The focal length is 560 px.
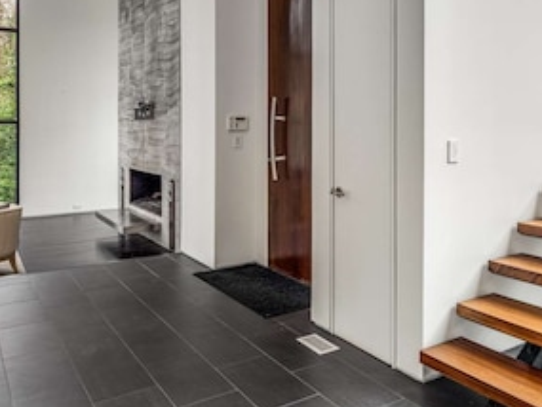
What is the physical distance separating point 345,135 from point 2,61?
781 centimetres

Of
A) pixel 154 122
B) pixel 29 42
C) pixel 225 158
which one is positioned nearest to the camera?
pixel 225 158

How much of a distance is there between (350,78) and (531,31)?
114 centimetres

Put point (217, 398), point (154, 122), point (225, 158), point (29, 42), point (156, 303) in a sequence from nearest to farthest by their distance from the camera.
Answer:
point (217, 398) < point (156, 303) < point (225, 158) < point (154, 122) < point (29, 42)

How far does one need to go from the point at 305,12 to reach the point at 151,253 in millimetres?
3088

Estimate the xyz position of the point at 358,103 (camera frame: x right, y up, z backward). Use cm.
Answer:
(52, 59, -322)

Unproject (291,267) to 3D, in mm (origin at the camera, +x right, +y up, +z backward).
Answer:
(211, -523, -4943)

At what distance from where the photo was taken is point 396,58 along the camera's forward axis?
9.35 feet

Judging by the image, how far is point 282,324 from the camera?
3.88 meters

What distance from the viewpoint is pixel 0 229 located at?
5991mm

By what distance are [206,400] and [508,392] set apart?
1.43 metres

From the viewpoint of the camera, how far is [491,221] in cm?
304

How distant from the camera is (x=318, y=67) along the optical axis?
355 cm

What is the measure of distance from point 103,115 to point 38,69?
3.77 ft

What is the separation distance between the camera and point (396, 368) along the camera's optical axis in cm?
305

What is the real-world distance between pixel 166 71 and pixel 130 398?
4.11m

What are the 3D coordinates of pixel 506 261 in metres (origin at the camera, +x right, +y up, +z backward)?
(1.31, -0.33, -2.99)

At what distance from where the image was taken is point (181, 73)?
5833mm

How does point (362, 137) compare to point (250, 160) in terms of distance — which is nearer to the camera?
point (362, 137)

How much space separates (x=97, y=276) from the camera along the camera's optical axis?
5267 mm

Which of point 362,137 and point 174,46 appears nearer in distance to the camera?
point 362,137

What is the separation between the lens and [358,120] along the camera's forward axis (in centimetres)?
323

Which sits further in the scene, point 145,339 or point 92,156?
point 92,156
